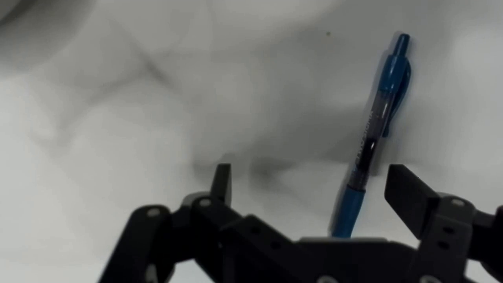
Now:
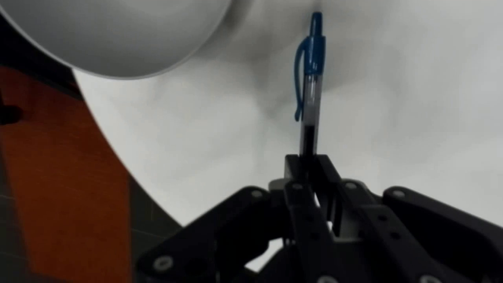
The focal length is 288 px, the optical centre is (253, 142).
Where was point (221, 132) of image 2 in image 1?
[27, 178]
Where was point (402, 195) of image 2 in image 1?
on the gripper
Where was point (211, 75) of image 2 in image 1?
[15, 94]
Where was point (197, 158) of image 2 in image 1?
out of view
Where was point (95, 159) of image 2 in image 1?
out of view
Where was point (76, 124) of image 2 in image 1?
out of view
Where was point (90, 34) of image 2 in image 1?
out of view
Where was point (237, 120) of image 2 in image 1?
[52, 166]
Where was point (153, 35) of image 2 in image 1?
out of view
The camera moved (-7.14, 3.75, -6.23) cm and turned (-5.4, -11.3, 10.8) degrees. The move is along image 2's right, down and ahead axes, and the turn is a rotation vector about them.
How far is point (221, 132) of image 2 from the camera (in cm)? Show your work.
Same point in image 1: (27, 178)
Lens distortion: small
With the camera's turn undone = (27, 178) rotated by (5.4, 11.3, -10.8) degrees = (116, 180)
Disparity in x = 116 − 221 = -105 px
Pixels from centre = 116 − 253 = -137 px
Depth = (focal length × move right − pixels from centre × move ahead) ÷ disparity = (288 × (-7.14) − (-137) × (-6.23)) ÷ (-105) = (-2056.32 − 853.51) ÷ (-105) = -2909.83 ÷ (-105) = 27.7 cm
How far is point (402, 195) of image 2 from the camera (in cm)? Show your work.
Same point in image 1: it moves with the camera, so can't triangulate
Depth by eye ≈ 11.8 cm
